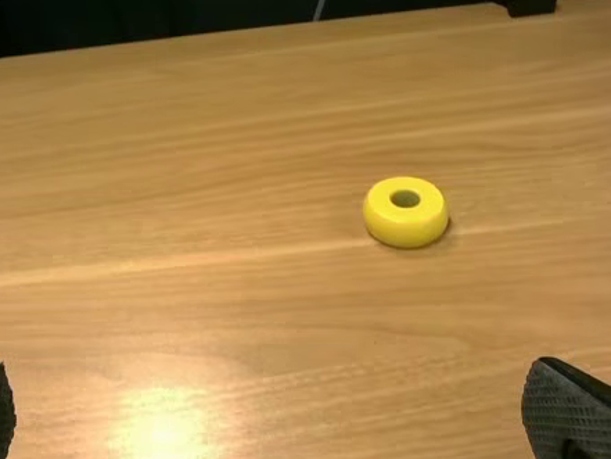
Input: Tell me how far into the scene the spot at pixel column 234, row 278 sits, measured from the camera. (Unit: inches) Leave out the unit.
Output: 11.9
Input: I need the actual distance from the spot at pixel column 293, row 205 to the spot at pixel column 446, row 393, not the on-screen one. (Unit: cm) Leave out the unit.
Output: 15.2
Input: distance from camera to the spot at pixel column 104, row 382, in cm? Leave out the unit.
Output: 25.4
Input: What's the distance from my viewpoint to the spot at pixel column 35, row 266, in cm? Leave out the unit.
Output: 31.6
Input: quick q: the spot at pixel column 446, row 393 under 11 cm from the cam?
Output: nope
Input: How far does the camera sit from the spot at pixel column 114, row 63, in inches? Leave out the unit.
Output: 21.2
